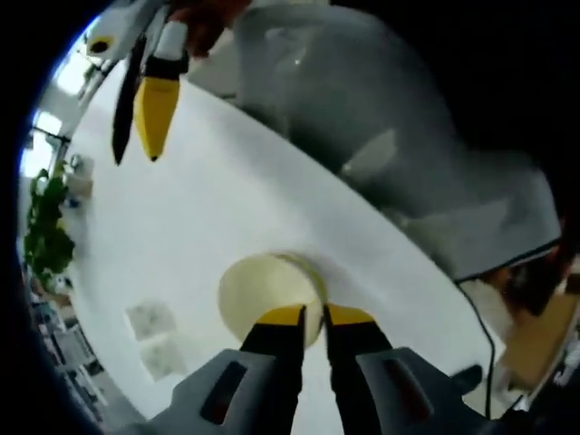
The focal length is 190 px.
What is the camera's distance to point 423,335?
202 mm

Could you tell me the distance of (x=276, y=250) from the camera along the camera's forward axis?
8.88 inches

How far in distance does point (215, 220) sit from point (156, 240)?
0.429 ft

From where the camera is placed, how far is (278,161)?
23.3cm

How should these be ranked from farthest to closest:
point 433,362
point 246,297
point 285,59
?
point 433,362
point 285,59
point 246,297

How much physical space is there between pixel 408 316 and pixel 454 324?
94 mm

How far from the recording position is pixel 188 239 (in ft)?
0.774

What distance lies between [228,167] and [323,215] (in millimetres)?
144

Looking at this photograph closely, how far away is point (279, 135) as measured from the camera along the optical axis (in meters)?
0.239

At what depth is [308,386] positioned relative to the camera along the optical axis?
207 millimetres

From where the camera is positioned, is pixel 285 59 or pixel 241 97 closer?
pixel 285 59

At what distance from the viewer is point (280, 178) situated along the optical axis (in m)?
0.231

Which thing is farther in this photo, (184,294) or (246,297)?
(184,294)

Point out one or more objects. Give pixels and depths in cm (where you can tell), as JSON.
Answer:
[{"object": "cable", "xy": [485, 331]}, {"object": "white table", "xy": [199, 227], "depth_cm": 23.6}, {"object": "cream paper cup", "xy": [267, 292]}]

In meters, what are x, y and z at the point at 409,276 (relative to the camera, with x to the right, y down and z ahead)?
(0.123, 0.067, 0.211)

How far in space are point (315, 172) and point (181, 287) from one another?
0.256 m

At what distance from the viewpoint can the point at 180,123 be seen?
0.255 meters

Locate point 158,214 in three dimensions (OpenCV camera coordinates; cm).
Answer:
(-25.0, -1.4, 24.4)
